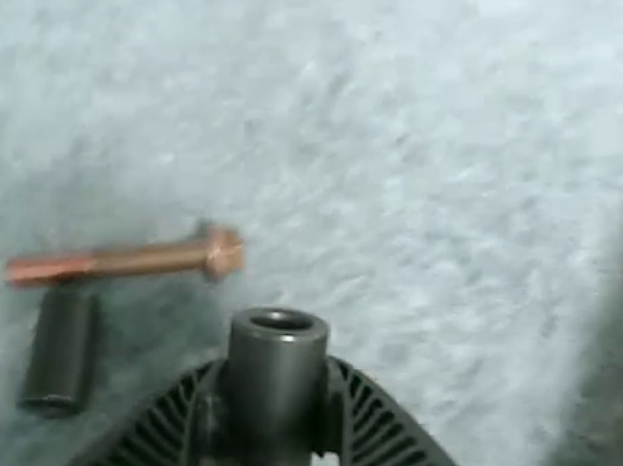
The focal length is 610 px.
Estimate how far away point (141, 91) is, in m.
0.247
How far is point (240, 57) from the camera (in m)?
0.261
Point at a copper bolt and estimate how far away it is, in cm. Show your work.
Position in the image: (216, 254)
Opposite edges: (10, 259), (242, 251)
Span in the image = sqrt((242 - 10)^2 + (259 - 251)^2) = 232 px
Real span ≈ 7.6 cm
Depth = focal length * real span / span in the image = 610 * 7.6 / 232 = 20.0 cm
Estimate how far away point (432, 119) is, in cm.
25.1
